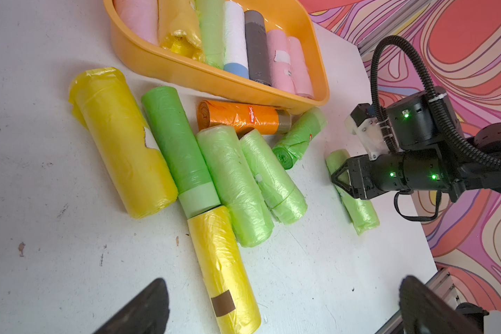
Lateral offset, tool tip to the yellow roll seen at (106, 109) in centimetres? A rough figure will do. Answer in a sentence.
To be in line with the yellow roll seen at (106, 109), the fingertips should slide 17 cm to the left.
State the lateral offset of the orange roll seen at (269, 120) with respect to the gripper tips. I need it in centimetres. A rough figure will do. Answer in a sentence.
The left/right displacement of the orange roll seen at (269, 120) relative to the tool tip is 2 cm to the left.
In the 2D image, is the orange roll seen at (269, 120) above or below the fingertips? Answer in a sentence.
In the 2D image, the orange roll seen at (269, 120) is above the fingertips.
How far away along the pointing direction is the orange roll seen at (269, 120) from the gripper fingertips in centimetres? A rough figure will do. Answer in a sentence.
Counting only the direction the gripper points, the orange roll seen at (269, 120) is ahead of the jaw tips by 29 cm.
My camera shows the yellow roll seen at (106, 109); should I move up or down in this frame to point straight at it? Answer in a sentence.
The gripper, to aim squarely at the yellow roll seen at (106, 109), must move in the image up.
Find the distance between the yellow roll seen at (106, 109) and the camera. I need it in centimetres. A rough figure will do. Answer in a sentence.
The estimated depth of the yellow roll seen at (106, 109) from the camera is 23 cm.
